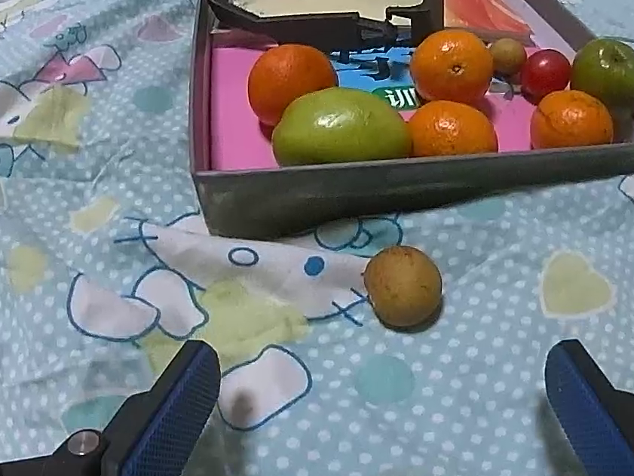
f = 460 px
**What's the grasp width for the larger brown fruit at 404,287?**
2.6 cm

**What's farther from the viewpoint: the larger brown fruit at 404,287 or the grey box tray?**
the grey box tray

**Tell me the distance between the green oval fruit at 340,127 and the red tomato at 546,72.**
13.6 cm

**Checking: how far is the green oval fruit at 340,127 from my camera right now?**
15.8 cm

